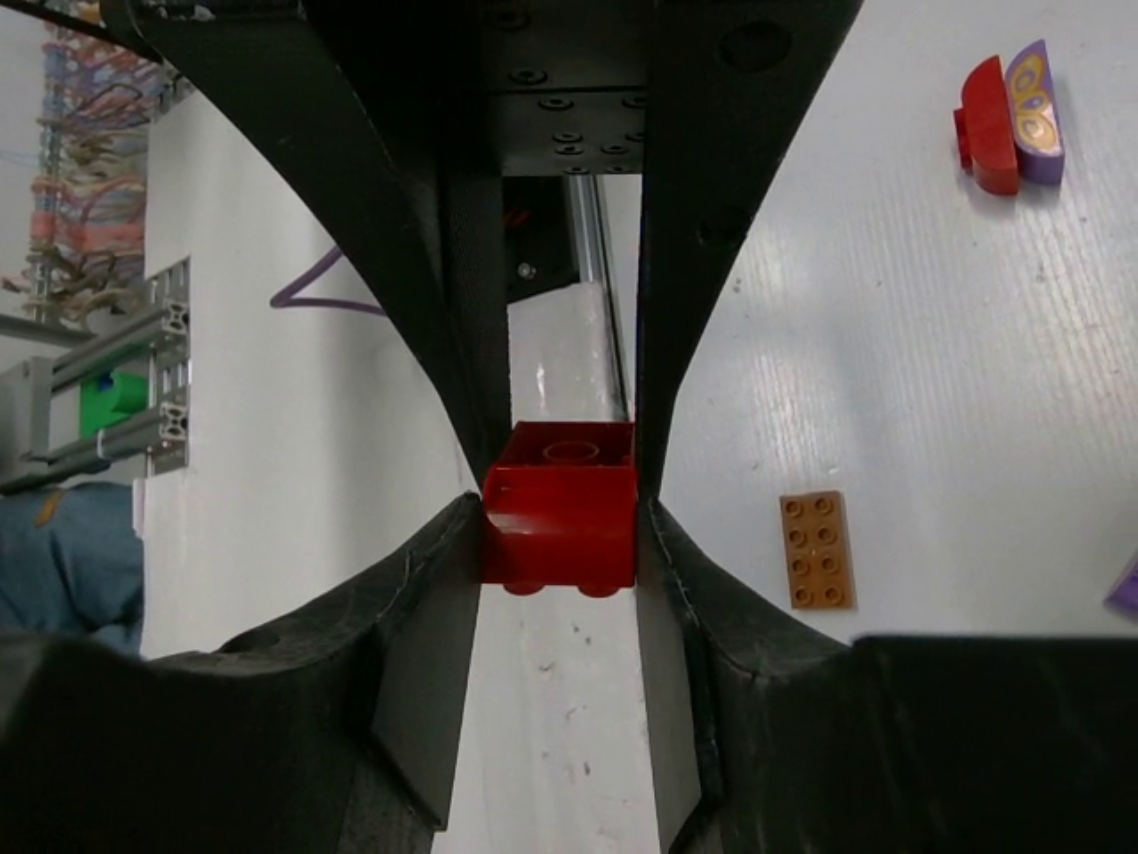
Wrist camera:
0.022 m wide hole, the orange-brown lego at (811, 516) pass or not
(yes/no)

no

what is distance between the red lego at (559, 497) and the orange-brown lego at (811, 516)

0.280 m

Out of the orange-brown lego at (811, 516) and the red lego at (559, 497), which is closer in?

the red lego

